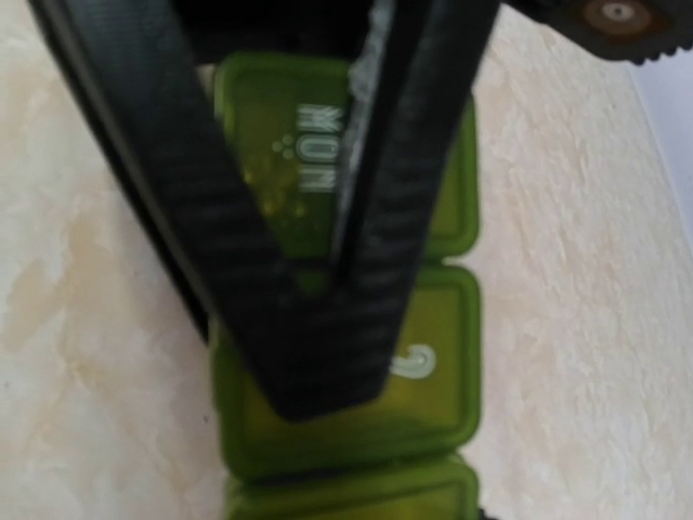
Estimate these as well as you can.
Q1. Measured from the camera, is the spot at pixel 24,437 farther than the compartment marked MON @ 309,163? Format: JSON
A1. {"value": true}

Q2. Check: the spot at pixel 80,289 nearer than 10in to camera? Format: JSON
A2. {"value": true}

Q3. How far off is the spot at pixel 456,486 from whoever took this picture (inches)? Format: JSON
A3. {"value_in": 3.2}

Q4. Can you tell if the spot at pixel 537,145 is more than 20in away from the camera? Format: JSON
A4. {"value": false}

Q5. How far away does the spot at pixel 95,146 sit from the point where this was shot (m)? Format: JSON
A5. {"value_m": 0.179}

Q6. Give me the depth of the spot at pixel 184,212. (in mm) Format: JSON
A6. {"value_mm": 56}

